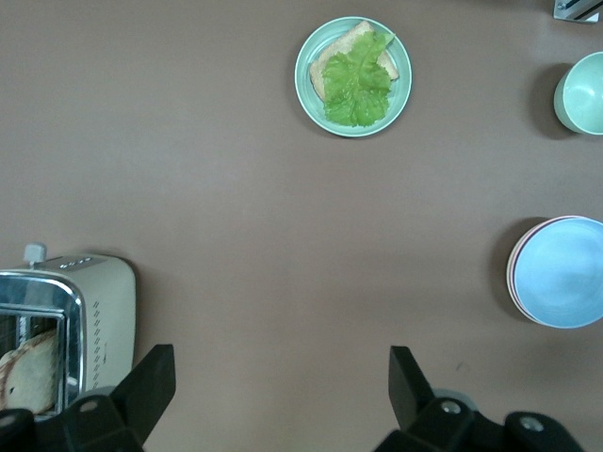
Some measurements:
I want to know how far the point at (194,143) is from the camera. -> 61.8 centimetres.
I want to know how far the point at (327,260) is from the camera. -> 64.3 centimetres.
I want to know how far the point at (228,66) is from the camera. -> 60.9 centimetres.
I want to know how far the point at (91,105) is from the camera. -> 60.7 centimetres.
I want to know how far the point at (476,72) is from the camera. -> 62.4 centimetres.
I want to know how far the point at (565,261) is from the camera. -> 64.7 centimetres.
